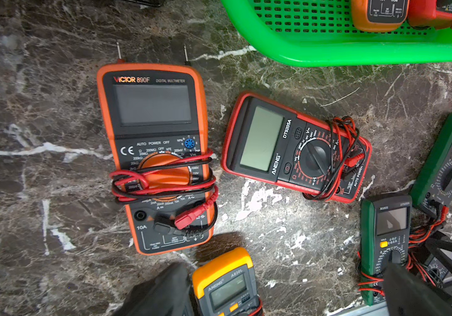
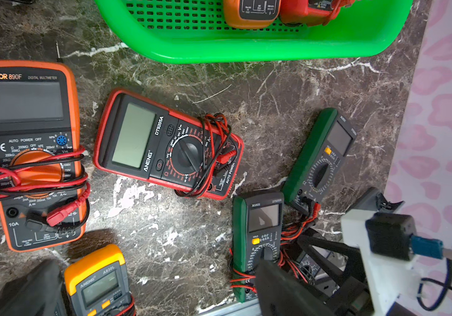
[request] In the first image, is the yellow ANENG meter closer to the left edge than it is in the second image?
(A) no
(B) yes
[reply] A
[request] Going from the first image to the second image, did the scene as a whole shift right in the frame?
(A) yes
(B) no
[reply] B
